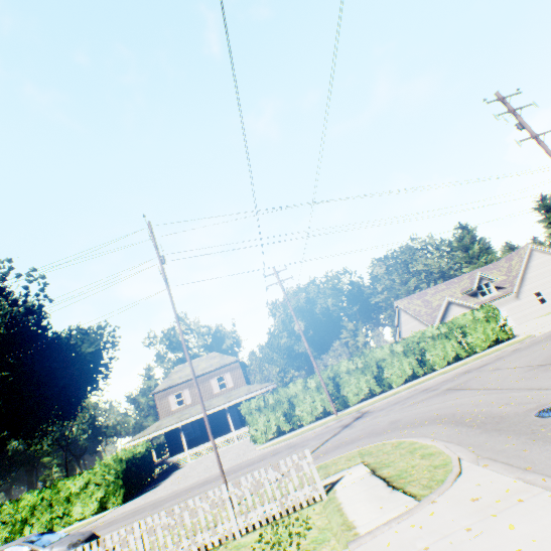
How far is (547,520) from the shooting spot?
4822 mm

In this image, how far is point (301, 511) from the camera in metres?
8.73

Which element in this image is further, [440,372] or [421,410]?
[440,372]

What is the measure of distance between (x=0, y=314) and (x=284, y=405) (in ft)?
148

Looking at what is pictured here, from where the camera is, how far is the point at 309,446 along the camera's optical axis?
16.6 m

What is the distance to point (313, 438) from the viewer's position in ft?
60.2

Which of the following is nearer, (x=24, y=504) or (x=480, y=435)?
(x=480, y=435)

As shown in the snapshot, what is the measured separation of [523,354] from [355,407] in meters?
10.7

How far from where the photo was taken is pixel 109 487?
72.1 feet

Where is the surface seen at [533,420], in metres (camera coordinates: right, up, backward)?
(6.65, -3.78, -8.70)

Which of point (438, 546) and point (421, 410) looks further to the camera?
point (421, 410)

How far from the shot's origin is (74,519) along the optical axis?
21524mm

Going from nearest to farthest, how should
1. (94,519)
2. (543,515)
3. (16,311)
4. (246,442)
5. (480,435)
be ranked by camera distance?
(543,515) → (480,435) → (94,519) → (246,442) → (16,311)

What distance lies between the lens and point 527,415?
364 inches

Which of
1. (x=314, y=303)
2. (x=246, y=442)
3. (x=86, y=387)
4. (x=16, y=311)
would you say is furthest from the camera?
(x=314, y=303)

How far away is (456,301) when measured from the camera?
122 feet

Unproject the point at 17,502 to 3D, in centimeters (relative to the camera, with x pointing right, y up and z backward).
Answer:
(-1893, -1665, -2279)

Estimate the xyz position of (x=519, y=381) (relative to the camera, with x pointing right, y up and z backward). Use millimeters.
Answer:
(9489, -4168, -13116)

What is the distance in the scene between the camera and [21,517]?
21.4 metres

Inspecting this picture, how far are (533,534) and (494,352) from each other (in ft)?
71.6

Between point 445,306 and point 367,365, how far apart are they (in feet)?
55.5

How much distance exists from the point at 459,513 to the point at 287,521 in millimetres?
4407

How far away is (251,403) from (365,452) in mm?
14493
